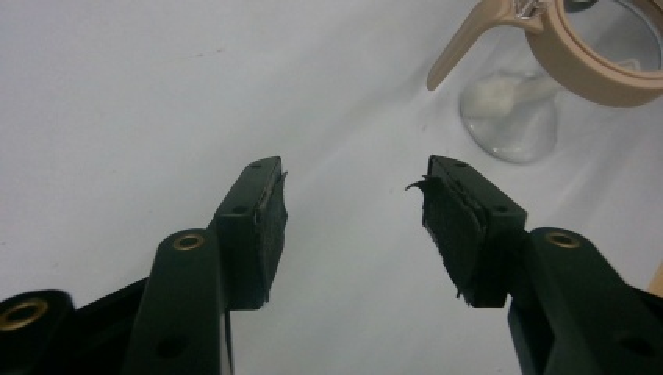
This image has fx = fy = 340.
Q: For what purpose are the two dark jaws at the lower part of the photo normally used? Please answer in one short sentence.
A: They are normally used to grasp and hold objects.
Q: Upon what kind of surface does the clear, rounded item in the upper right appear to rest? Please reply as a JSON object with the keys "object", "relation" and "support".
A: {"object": "clear rounded item", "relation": "on", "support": "white surface"}
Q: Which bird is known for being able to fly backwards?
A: The hummingbird
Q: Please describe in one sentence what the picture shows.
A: The picture shows an open pair of dark gripper jaws facing a pale background, with a tan ring-shaped item and a transparent item partly in view at the upper right.
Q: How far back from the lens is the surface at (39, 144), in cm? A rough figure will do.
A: Roughly 20 centimeters.
